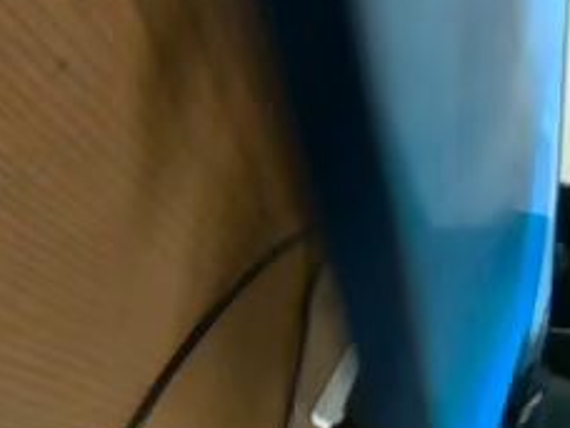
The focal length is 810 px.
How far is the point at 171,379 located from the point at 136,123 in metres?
0.141

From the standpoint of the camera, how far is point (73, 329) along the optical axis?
310 mm

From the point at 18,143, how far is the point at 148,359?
0.456ft

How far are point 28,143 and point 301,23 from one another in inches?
8.46

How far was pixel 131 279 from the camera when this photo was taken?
1.071 ft

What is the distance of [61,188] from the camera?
27.3 centimetres

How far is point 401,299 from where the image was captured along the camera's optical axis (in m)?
0.071

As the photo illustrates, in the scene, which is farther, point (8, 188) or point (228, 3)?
point (228, 3)

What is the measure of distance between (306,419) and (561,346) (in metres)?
0.367

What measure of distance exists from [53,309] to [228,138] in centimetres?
9.5

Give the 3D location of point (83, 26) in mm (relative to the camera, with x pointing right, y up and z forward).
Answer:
(-57, 54, 252)

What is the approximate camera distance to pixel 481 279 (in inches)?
3.81

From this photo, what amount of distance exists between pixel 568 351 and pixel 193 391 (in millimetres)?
230

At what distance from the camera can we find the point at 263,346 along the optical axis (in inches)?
17.96

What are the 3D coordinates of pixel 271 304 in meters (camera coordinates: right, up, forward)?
(-0.006, -0.048, 0.439)

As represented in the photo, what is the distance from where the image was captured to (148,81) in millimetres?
286

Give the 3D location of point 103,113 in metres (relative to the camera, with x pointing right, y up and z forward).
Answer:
(-0.056, 0.032, 0.275)

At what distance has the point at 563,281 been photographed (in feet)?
0.713

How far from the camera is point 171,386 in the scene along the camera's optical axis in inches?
15.18
